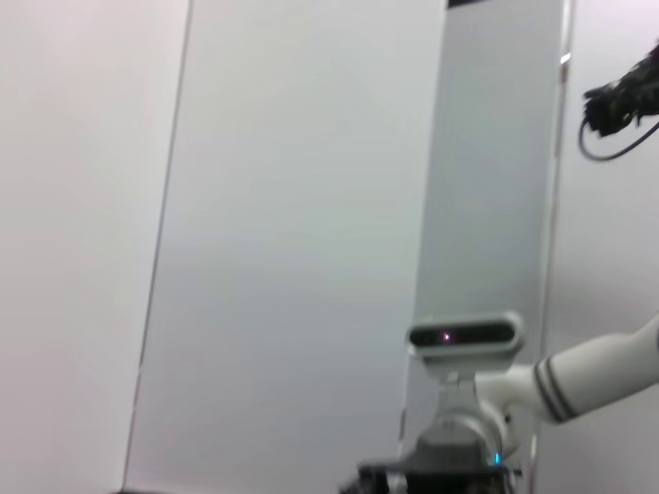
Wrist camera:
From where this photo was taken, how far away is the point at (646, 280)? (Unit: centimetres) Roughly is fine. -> 94 cm
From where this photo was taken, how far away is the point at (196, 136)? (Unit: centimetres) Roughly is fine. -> 94 cm
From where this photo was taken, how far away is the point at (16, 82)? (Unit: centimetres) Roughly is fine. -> 61 cm
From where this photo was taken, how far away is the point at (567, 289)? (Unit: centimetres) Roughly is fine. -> 94 cm
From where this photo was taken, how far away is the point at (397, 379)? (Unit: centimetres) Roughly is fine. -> 90 cm
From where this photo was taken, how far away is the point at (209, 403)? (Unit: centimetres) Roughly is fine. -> 90 cm
